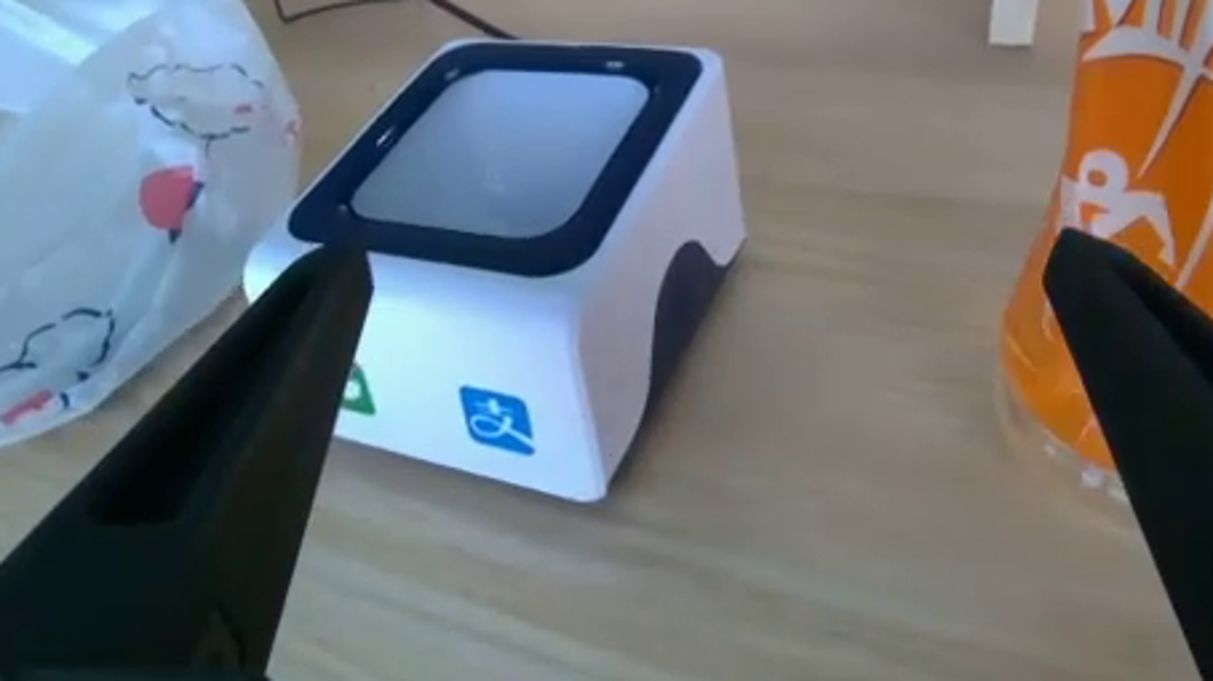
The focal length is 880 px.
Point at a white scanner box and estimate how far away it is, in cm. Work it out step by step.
Location: (527, 190)
Endpoints: (389, 449), (608, 46)
Size in the image = sqrt((608 - 389)^2 + (449 - 46)^2) = 459 px
True size: about 12.9 cm
Distance = focal length * true size / size in the image = 880 * 12.9 / 459 = 24.7 cm
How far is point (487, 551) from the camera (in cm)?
21.5
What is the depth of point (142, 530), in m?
0.074
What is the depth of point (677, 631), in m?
0.194
